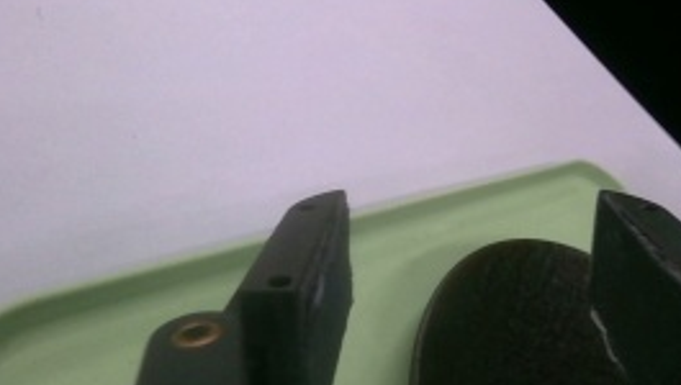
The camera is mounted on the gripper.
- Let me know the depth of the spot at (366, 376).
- roughly 19.6 cm
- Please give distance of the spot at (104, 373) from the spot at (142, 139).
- roughly 9.5 cm
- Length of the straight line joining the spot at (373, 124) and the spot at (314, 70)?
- roughly 4.3 cm
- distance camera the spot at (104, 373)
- roughly 16.0 cm
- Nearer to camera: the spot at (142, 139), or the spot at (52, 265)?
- the spot at (52, 265)
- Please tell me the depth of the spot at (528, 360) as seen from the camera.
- roughly 21.8 cm
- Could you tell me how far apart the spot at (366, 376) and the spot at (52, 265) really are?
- roughly 10.5 cm
